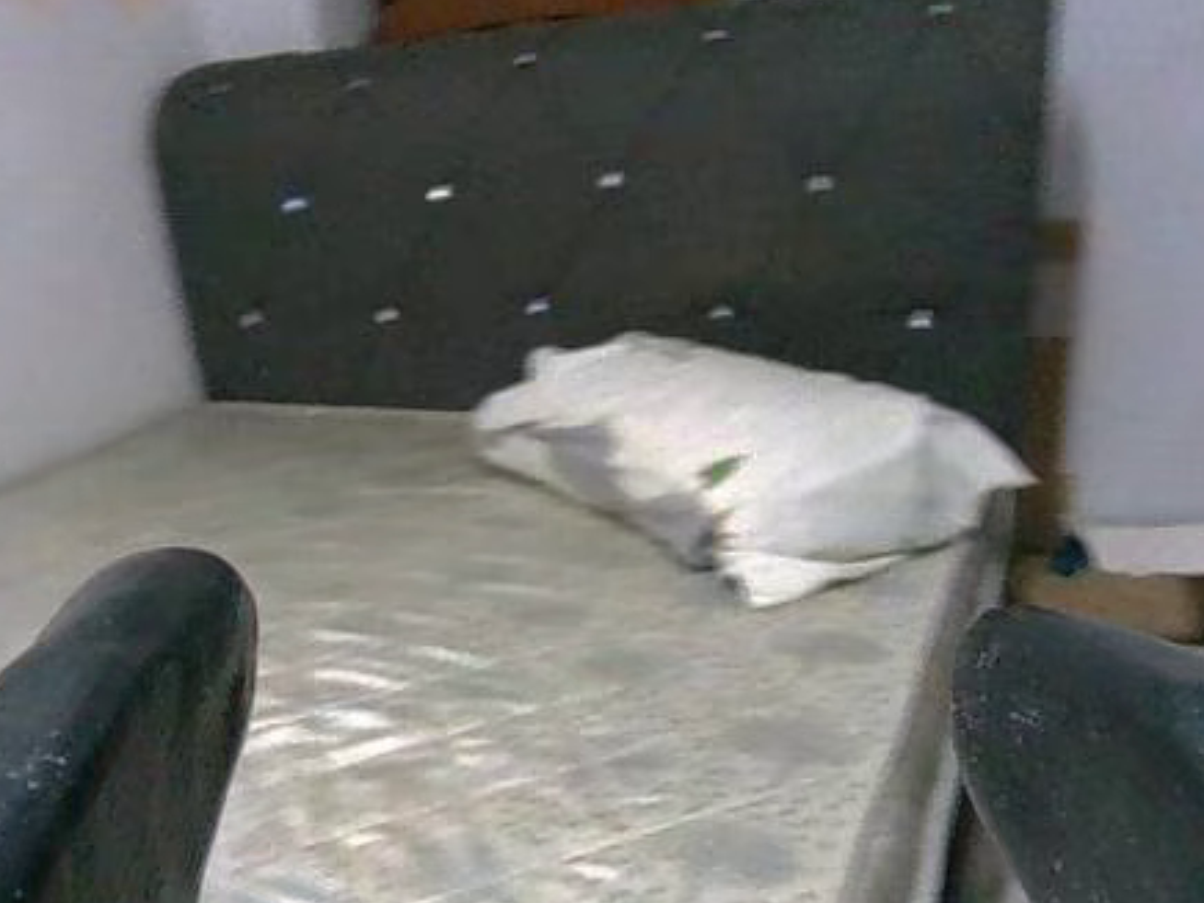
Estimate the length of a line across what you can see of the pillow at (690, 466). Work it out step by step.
Actual size ≈ 59.7 cm
Opposite edges: (473, 420), (969, 527)
Size in pixels = sqrt((969 - 473)^2 + (527 - 420)^2) = 507 px
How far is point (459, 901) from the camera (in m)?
0.591
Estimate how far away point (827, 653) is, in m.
0.903
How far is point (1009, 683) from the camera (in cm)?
9.3
